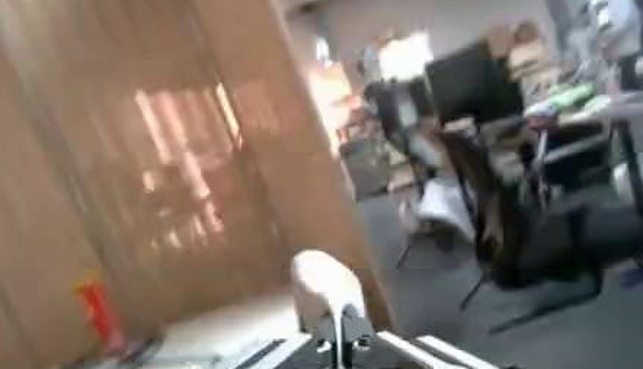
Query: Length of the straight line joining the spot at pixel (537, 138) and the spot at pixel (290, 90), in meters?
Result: 1.6
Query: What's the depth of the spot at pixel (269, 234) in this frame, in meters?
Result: 1.3
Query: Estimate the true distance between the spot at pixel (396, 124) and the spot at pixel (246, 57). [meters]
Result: 2.4
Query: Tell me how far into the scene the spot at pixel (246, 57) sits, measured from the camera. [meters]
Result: 1.2
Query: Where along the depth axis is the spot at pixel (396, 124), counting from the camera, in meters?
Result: 3.5
